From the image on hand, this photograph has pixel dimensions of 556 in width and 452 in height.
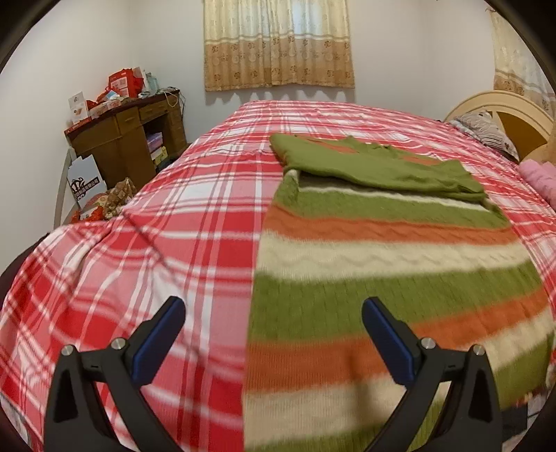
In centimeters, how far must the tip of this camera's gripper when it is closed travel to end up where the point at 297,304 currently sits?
2.5

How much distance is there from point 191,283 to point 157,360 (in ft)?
0.303

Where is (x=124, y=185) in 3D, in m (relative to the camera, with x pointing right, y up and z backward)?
(-0.967, 0.344, -1.131)

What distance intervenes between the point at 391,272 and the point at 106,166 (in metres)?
1.688

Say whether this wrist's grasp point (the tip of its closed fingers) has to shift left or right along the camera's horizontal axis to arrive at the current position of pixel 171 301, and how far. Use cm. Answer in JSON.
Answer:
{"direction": "left", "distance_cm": 5.0}

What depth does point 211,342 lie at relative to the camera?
0.128 meters

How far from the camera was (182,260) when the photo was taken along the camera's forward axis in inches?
6.84

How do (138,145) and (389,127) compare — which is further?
(138,145)

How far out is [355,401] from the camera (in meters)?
0.096

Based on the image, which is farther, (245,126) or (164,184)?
(245,126)

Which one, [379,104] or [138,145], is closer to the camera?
[138,145]

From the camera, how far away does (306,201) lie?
0.224 metres

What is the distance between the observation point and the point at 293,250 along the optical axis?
0.571ft

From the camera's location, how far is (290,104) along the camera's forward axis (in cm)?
98.7

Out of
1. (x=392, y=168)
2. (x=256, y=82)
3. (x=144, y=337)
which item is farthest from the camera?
(x=256, y=82)

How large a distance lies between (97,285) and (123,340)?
0.423 feet

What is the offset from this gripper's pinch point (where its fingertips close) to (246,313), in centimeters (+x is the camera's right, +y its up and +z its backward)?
(-1.7, -1.8, -1.3)

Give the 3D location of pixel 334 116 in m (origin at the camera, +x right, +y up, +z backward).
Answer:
(0.234, 0.450, -0.676)

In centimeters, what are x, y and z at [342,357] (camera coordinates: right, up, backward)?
(4.6, -7.7, -11.7)

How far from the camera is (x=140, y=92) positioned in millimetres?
1405

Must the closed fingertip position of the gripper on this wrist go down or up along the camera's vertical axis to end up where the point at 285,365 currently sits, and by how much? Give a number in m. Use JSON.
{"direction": "down", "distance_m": 0.044}

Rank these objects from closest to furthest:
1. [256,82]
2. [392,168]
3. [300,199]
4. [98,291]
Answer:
[98,291] → [300,199] → [392,168] → [256,82]

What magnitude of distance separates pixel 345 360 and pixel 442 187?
28.6 cm

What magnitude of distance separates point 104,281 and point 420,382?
23.0 cm

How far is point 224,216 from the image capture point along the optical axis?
8.39 inches

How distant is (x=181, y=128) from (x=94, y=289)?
87.31 inches

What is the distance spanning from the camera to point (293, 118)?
60.9 cm
